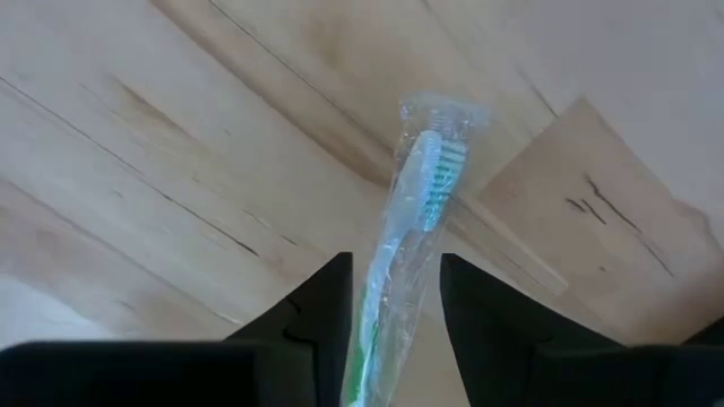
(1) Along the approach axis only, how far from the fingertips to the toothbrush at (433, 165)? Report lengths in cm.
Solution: 1.5
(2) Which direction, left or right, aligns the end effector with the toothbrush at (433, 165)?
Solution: right
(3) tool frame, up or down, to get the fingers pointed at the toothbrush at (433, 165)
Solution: up
